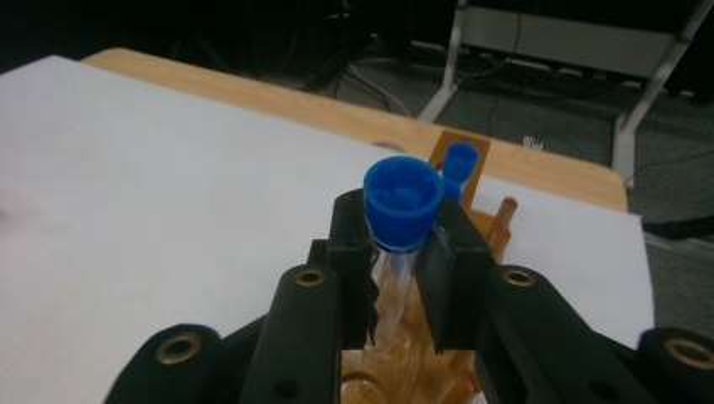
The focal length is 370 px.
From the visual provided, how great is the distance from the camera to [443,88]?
1.696 meters

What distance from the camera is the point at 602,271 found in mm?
280

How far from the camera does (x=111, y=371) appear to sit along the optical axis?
0.229 meters

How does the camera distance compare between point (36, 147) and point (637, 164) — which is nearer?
point (36, 147)

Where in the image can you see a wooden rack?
(487, 228)

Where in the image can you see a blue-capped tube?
(403, 202)

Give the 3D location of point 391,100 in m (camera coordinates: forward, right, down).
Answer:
(1.718, 0.164, -0.475)

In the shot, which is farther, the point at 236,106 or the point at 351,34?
the point at 351,34

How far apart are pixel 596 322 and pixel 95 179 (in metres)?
0.451

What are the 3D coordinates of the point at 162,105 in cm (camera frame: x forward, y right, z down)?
(46.1, -24.5, -12.2)

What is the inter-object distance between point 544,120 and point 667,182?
499 mm

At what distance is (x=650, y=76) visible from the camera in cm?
133.3

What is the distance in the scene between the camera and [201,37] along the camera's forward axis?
1.521 metres

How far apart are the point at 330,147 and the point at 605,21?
1715 millimetres

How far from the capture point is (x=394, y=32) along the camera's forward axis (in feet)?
5.712

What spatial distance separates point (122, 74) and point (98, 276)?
41.5cm

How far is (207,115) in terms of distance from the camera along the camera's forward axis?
0.443 m

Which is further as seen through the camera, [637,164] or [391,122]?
[637,164]

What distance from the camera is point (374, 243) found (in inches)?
3.50
